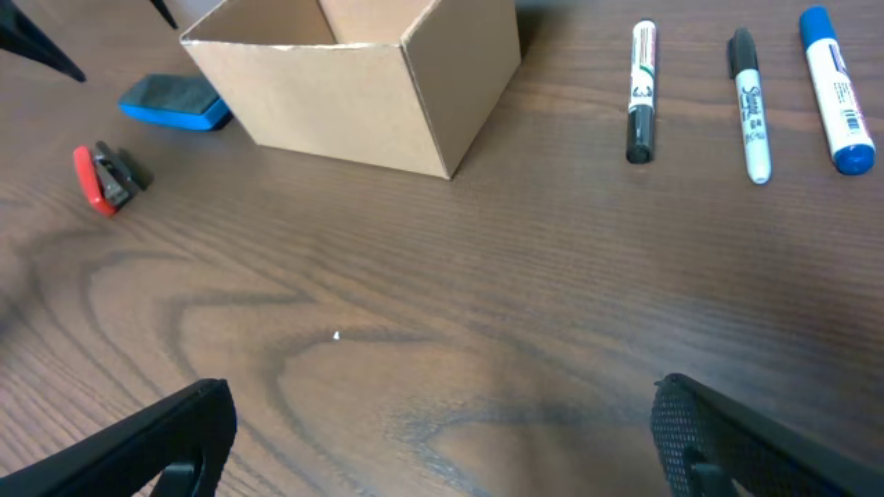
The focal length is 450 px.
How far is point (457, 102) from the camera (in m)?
0.289
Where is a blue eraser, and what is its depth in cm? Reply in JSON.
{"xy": [173, 101], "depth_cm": 42.5}
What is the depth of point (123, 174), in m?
0.393
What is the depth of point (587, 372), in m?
0.202
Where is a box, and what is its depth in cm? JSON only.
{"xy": [354, 80], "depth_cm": 24.9}
